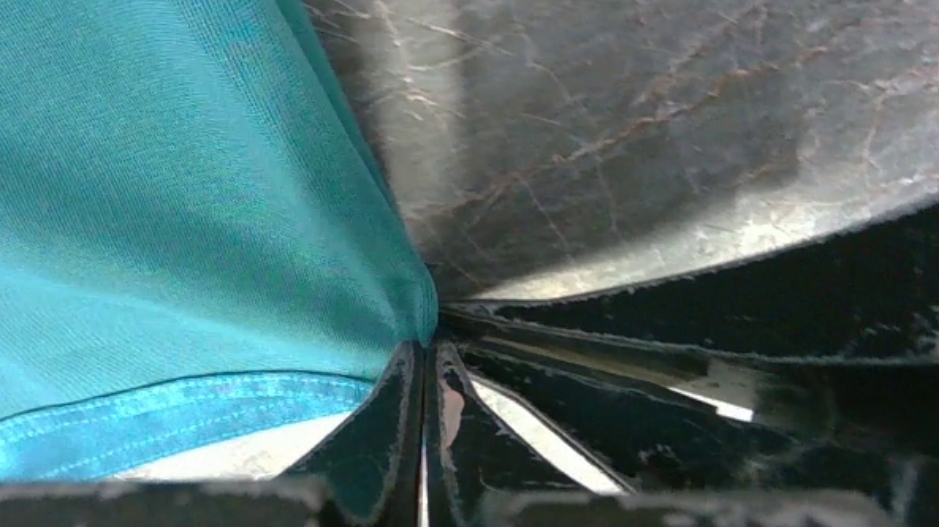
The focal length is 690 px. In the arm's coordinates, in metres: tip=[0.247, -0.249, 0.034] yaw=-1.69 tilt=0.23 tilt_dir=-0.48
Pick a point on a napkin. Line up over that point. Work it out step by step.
Napkin: at (38, 174)
Spot straight below the gripper: (419, 308)
Gap right in the image ≈ -0.078 m
Gap up in the image ≈ 0.037 m
Image right, in the arm's axes = (cos(yaw), sin(yaw)) = (cos(-1.69), sin(-1.69)) = (-0.119, -0.993)
Image up, in the arm's axes = (-sin(yaw), cos(yaw)) = (0.993, -0.119)
Move = gap right · image right + gap up · image up = -0.078 · (-0.119, -0.993) + 0.037 · (0.993, -0.119) = (0.046, 0.073) m
New position = tip + move = (0.247, -0.249) + (0.046, 0.073) = (0.293, -0.176) m
Length of the move = √(0.046² + 0.073²) = 0.086 m
Already lined up (within 0.02 m)? 0.086 ≥ 0.02, so no
